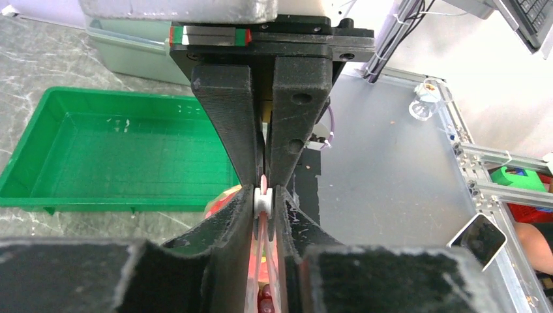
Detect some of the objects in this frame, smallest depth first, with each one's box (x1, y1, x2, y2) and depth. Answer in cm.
1. green plastic tray: [0, 87, 239, 213], 53.8 cm
2. white smartphone: [447, 213, 507, 271], 60.3 cm
3. green plastic object: [490, 166, 546, 192], 74.6 cm

